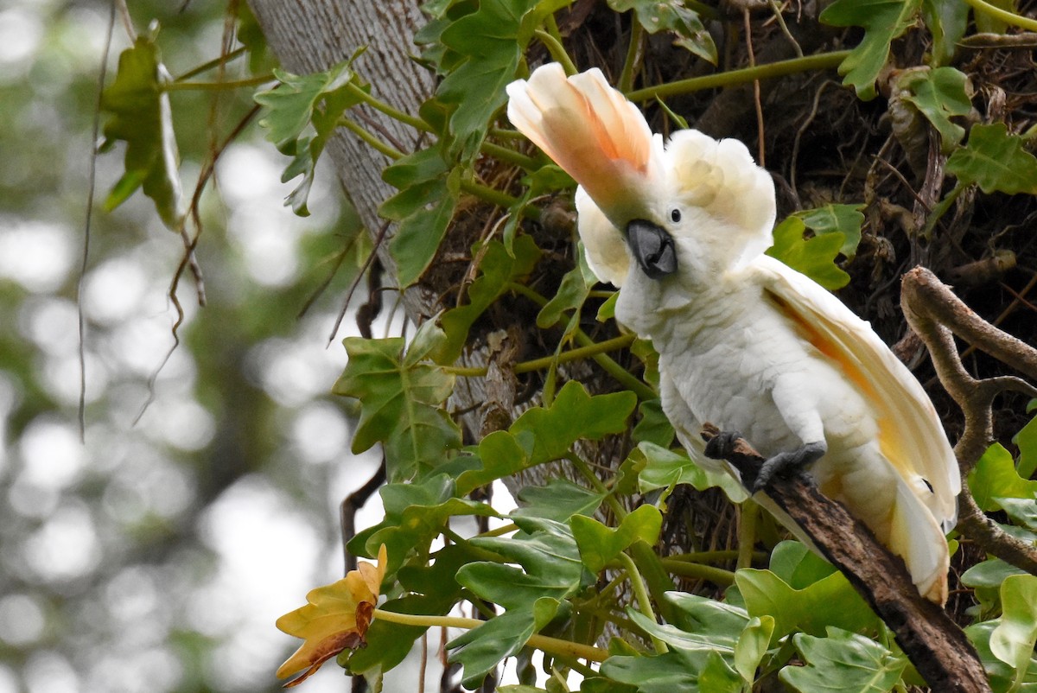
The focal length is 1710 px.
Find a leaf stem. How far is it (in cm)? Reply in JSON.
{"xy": [475, 624], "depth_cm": 108.8}
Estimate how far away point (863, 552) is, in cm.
95.3
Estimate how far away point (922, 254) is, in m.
1.238
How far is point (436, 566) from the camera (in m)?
1.142
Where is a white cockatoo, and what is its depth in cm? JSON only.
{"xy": [743, 316], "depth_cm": 107.8}
